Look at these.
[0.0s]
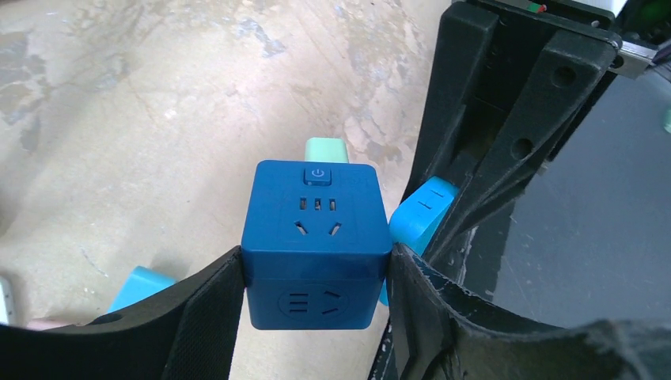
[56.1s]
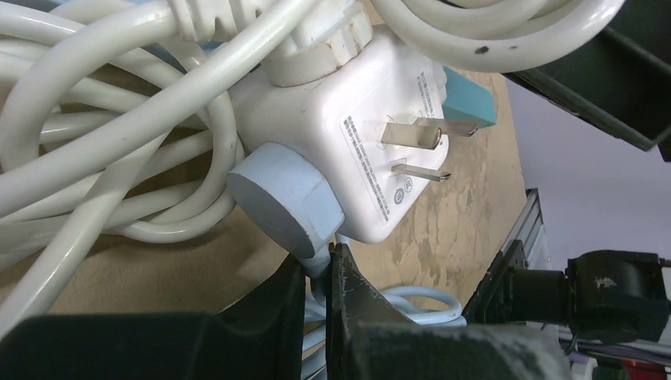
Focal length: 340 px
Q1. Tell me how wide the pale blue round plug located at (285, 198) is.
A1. 33 mm.

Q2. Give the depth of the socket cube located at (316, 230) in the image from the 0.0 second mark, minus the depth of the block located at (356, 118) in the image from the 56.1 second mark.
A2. 43 mm.

